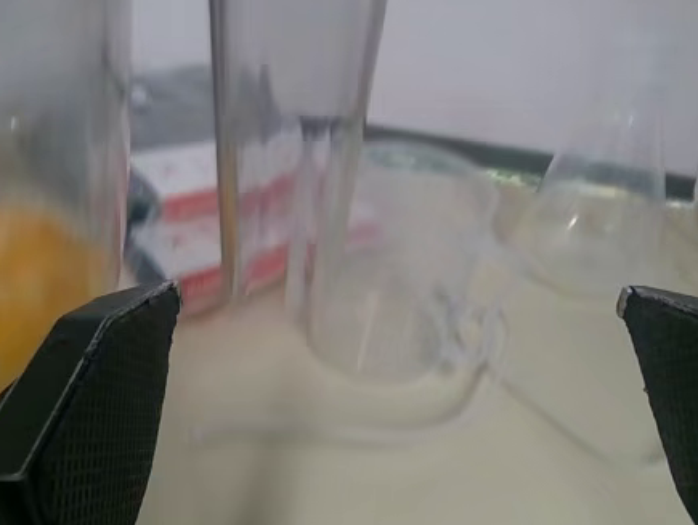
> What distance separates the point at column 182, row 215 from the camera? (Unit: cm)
37.4 cm
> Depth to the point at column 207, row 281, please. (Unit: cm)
37.3 cm
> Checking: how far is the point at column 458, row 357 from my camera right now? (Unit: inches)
14.3 in
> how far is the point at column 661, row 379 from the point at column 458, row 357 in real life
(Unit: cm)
27.2 cm
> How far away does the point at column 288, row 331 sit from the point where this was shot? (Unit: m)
0.366 m
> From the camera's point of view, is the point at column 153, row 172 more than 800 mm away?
no
